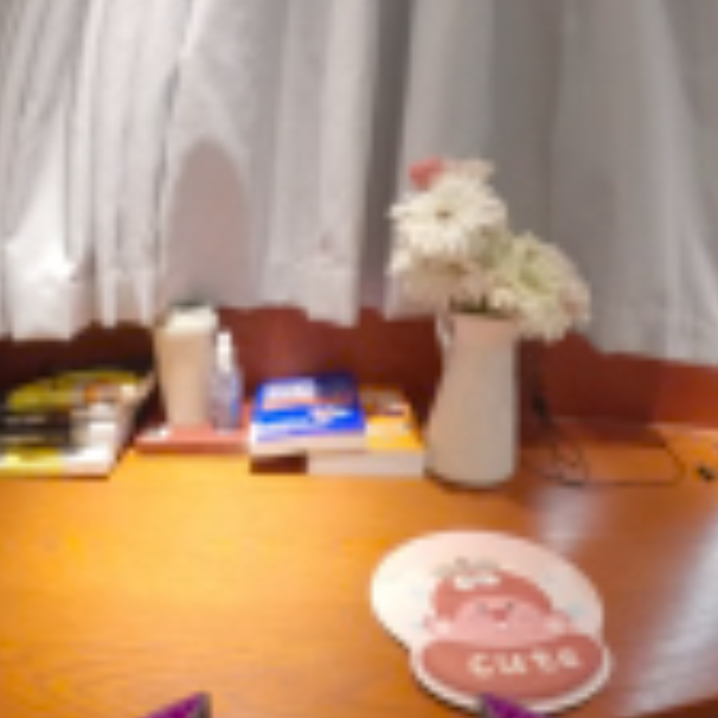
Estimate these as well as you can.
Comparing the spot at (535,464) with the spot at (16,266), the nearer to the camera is the spot at (16,266).
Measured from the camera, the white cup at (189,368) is 0.725 metres away.
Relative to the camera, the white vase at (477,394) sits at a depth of 0.672 metres.
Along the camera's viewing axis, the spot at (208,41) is 0.570 metres out.
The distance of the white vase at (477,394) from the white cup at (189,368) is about 0.373 metres.
